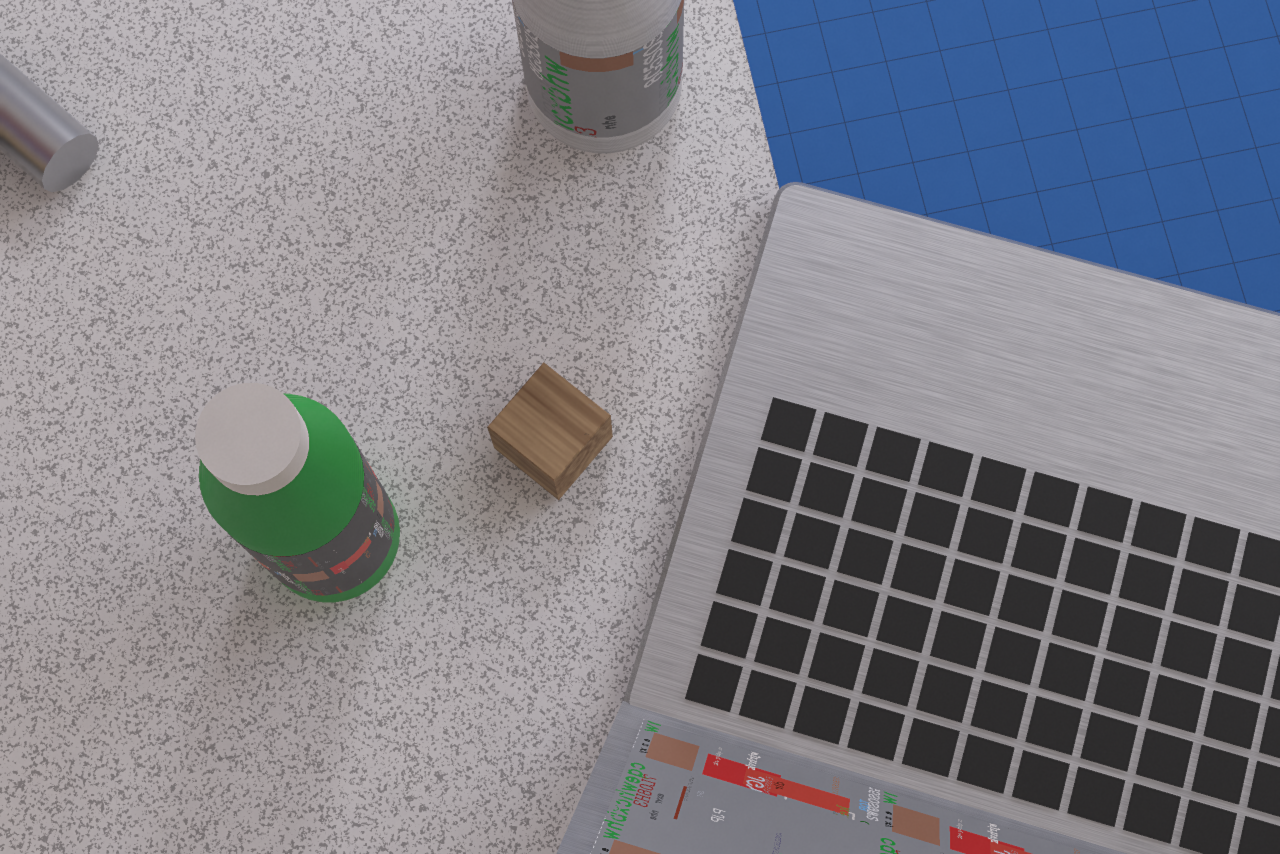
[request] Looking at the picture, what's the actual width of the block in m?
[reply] around 0.036 metres
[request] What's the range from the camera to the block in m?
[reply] around 0.650 metres
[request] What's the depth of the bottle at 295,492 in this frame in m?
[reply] around 0.553 metres
